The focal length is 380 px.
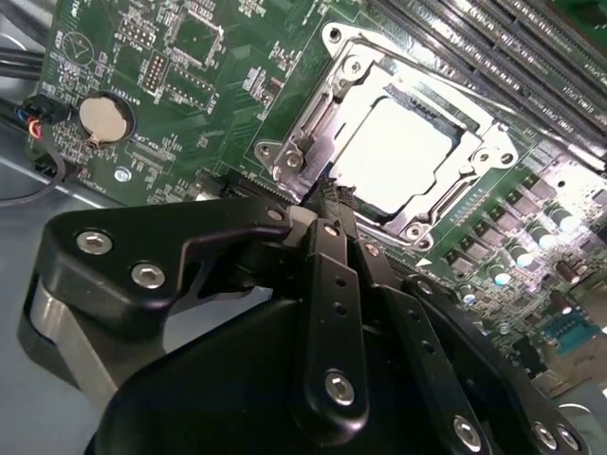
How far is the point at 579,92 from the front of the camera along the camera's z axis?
0.15 meters

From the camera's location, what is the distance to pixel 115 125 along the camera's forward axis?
0.16m

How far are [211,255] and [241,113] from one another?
8.9cm

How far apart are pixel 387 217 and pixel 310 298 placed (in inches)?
4.27

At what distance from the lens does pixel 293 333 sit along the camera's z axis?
0.259 ft

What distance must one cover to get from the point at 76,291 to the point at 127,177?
0.12 m

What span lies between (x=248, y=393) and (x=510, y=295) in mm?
196

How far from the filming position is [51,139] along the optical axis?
170mm

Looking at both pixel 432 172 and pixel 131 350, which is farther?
pixel 432 172

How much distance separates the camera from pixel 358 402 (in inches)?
2.45

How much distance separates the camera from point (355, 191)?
0.17 metres

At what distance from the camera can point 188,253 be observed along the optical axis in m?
0.08

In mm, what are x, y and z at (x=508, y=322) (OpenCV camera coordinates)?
(123, 58, 223)

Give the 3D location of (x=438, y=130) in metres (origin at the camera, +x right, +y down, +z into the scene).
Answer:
(0.057, -0.040, 0.156)

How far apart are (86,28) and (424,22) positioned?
130mm

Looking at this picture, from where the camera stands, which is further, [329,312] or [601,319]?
[601,319]

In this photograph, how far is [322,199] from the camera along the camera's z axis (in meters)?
0.15

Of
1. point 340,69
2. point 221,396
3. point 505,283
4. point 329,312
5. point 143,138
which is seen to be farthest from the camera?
point 505,283

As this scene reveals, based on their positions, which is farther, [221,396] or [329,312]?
[329,312]

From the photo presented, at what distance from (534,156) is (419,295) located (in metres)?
0.10

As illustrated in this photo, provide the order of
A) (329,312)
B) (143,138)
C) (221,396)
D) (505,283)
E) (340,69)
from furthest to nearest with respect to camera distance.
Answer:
(505,283)
(143,138)
(340,69)
(329,312)
(221,396)

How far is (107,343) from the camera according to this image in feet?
0.22

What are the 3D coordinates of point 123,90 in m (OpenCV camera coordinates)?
(-0.075, -0.057, 0.158)
